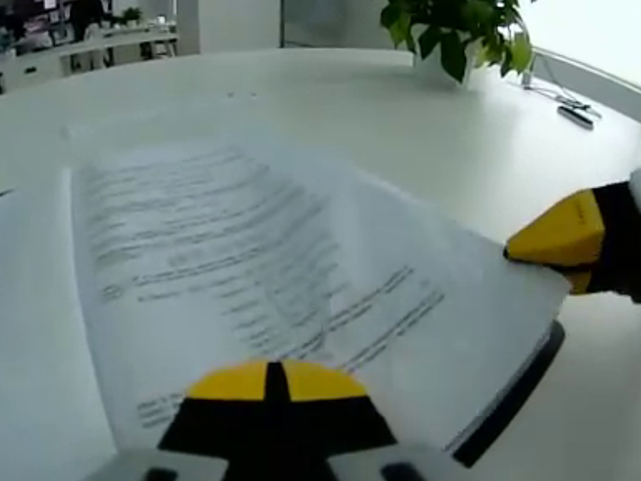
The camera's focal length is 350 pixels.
Find the depth of pixel column 177, row 20. Roughly is fine. Tell me briefly.

Somewhere near 2.42 m.

What's the straight distance from pixel column 273, row 145 over to pixel column 19, row 4? Roughly is fine. Answer in a sentence.

The distance is about 5.28 m.

Estimate the camera's range to pixel column 19, row 4. Roughly is fine. Tell me briefly.

Looks like 2.45 m.

Depth comparison between pixel column 538, row 195 and pixel column 541, row 380: which is farther? Answer in a sentence.

Pixel column 538, row 195, it's more distant.

How far are pixel column 541, row 380 and pixel column 177, row 20 from each other? Roughly is fine. Tell me briefly.

Around 3.29 m.

From where this photo was taken, how far away is pixel column 365, row 37? Roughly is fine. Answer in a sentence.

I'd say 2.61 m.

Quick one: pixel column 373, row 258 or pixel column 273, row 145, which is farther out from the camera? Tell me briefly.

Pixel column 273, row 145.

